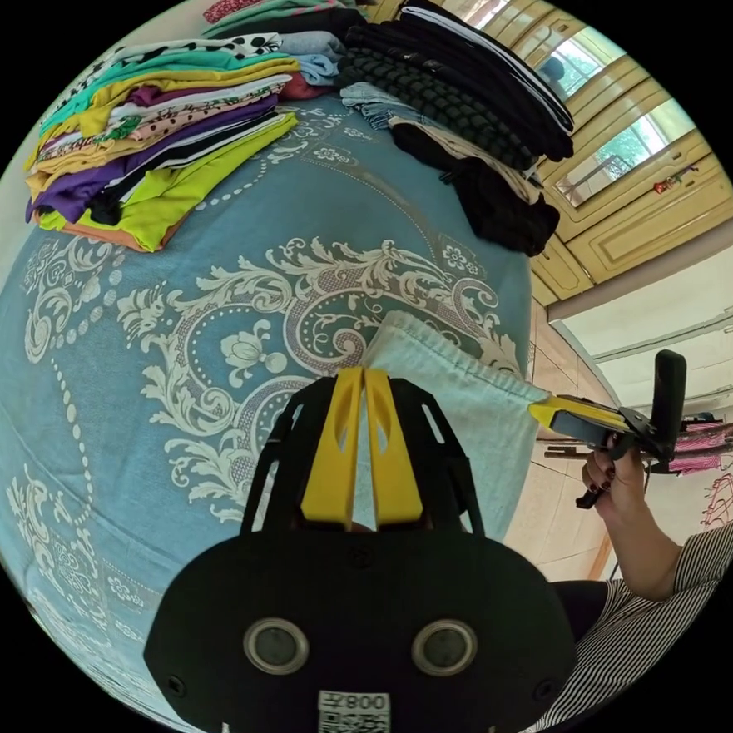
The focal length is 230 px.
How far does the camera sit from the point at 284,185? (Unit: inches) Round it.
~10 inches
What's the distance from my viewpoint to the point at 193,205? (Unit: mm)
~179 millimetres
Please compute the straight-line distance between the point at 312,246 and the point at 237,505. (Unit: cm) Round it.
~27 centimetres
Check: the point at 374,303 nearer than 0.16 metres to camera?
no
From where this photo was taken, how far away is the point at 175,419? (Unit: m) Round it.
~0.16 metres
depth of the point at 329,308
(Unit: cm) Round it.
~23 centimetres
